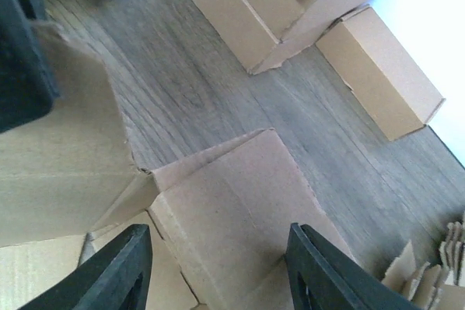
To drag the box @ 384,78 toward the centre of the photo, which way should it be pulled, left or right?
left
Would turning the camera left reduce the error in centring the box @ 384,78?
no
